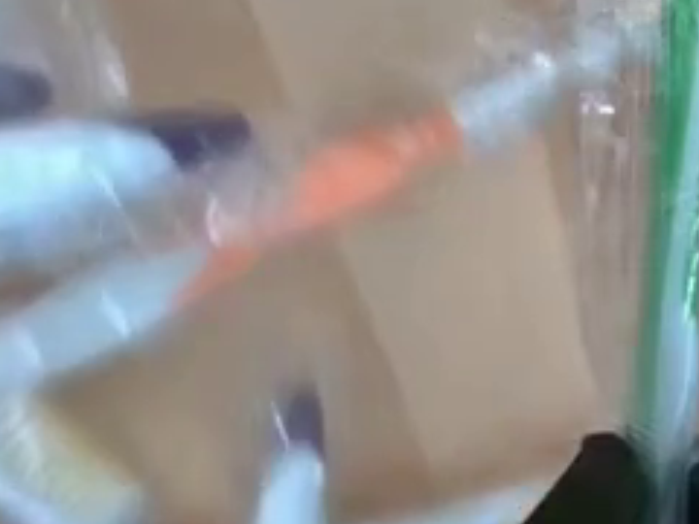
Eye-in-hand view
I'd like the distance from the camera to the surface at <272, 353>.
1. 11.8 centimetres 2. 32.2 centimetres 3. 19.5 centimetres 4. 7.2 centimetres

3. 19.5 centimetres

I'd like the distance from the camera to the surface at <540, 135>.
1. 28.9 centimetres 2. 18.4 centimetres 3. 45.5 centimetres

2. 18.4 centimetres

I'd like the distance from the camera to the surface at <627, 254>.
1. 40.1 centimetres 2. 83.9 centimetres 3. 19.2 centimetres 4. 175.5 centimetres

3. 19.2 centimetres

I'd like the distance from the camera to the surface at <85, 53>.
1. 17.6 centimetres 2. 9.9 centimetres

1. 17.6 centimetres

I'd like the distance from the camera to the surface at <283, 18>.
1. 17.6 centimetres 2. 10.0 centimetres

1. 17.6 centimetres

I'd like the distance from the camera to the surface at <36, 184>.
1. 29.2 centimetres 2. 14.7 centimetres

2. 14.7 centimetres

